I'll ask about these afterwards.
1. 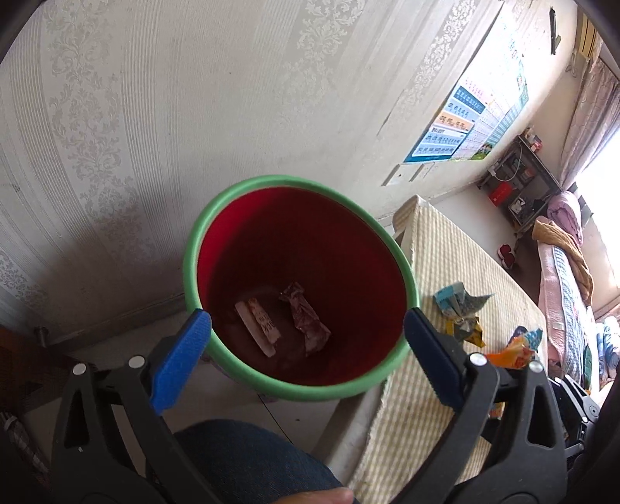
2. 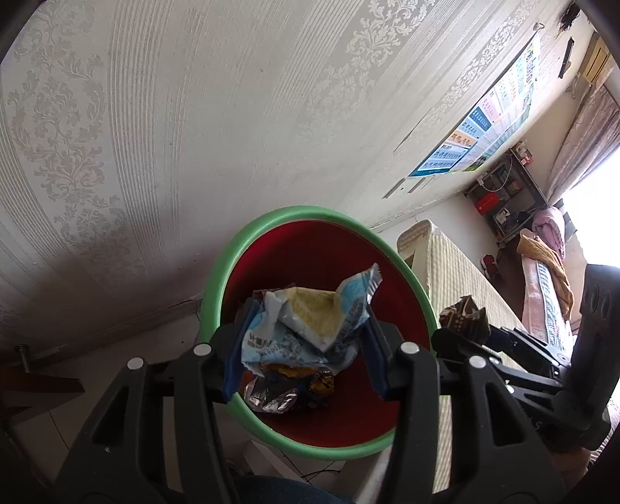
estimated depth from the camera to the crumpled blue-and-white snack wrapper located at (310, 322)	10.4 centimetres.
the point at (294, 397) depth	23.1 centimetres.
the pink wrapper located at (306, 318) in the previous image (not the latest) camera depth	41.4 centimetres.
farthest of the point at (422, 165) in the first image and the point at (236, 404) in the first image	The point at (422, 165) in the first image.
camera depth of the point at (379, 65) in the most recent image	19.6 centimetres.
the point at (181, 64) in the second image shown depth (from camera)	10.9 centimetres.
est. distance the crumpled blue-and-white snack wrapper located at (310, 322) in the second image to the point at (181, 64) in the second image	17.7 centimetres.
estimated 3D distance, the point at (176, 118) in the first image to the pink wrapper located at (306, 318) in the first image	37.1 centimetres.
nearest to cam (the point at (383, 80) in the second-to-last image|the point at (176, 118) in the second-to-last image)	The point at (176, 118) in the second-to-last image.
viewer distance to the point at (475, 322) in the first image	23.8 centimetres.
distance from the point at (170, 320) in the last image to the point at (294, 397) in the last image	44.6 centimetres.
